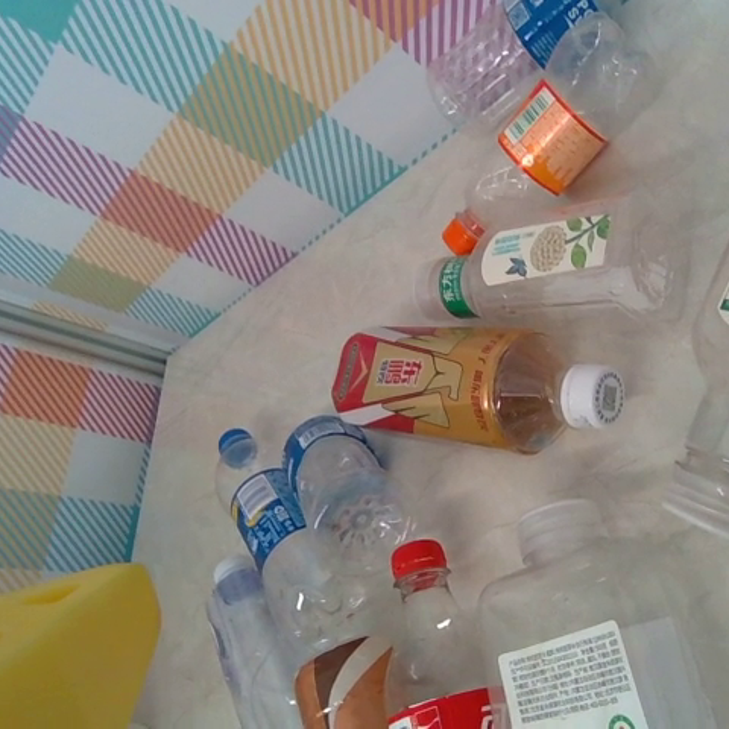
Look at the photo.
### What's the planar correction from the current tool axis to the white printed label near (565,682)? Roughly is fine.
5 centimeters right, 14 centimeters down.

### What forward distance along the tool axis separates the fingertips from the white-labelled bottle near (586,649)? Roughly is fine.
Around 9 centimeters.

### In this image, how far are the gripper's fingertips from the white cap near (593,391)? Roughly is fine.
Around 19 centimeters.

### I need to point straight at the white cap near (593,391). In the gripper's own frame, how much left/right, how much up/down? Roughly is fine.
7 centimeters right, 6 centimeters down.

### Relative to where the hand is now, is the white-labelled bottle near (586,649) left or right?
Right.

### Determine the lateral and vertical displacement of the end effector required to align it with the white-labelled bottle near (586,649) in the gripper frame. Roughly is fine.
5 centimeters right, 13 centimeters down.

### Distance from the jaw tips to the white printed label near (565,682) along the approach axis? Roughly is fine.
Around 9 centimeters.

